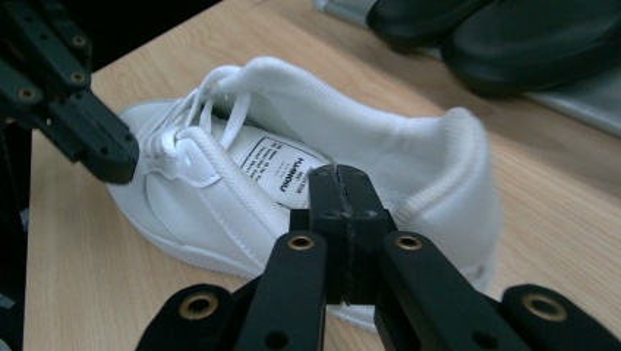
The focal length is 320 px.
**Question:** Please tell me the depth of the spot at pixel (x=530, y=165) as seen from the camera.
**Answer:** Seen from the camera, the spot at pixel (x=530, y=165) lies at a depth of 0.192 metres.

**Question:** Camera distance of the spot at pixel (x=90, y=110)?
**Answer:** The spot at pixel (x=90, y=110) is at a depth of 0.138 metres.

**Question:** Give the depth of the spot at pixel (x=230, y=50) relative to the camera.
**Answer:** The distance from the camera to the spot at pixel (x=230, y=50) is 0.378 metres.

